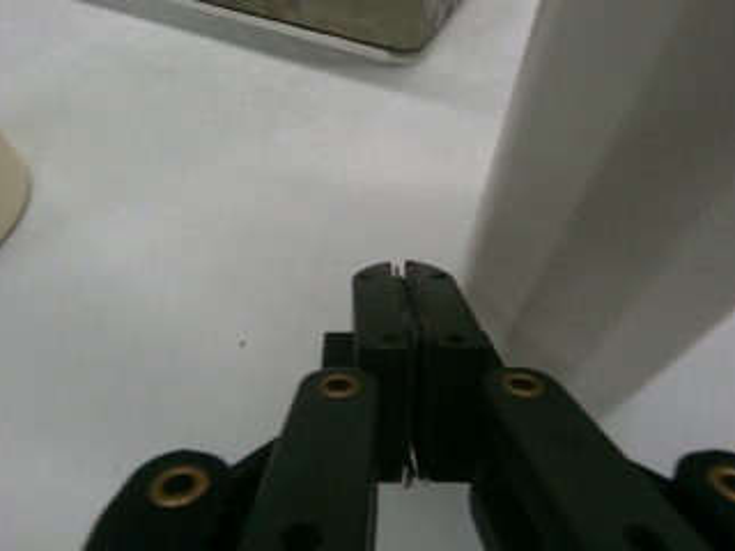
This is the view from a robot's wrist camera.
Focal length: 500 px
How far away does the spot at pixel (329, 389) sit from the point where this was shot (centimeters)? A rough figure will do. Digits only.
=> 7
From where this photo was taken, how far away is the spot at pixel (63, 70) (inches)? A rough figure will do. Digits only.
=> 9
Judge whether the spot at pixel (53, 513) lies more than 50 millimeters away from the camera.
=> Yes.
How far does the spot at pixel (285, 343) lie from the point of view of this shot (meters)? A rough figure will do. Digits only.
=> 0.15
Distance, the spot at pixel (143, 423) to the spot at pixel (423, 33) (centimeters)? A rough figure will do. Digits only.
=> 18
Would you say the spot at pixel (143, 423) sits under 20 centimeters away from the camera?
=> Yes.
